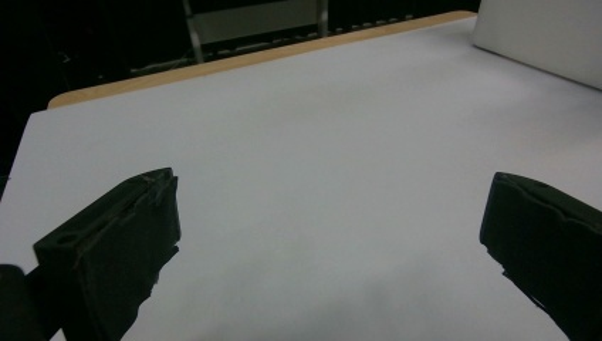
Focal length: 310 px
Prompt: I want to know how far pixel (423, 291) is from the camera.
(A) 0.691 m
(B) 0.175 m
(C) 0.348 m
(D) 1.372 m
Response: (B) 0.175 m

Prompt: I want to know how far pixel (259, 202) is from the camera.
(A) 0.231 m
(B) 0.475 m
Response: (A) 0.231 m

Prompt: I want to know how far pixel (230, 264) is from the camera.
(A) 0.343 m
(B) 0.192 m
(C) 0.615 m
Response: (B) 0.192 m

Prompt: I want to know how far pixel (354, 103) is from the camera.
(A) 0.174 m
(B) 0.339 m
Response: (B) 0.339 m

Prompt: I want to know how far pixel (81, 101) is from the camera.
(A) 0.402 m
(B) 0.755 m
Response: (A) 0.402 m

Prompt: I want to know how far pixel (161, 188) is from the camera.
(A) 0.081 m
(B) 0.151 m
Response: (A) 0.081 m

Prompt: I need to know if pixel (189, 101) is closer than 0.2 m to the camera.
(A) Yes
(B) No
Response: (B) No

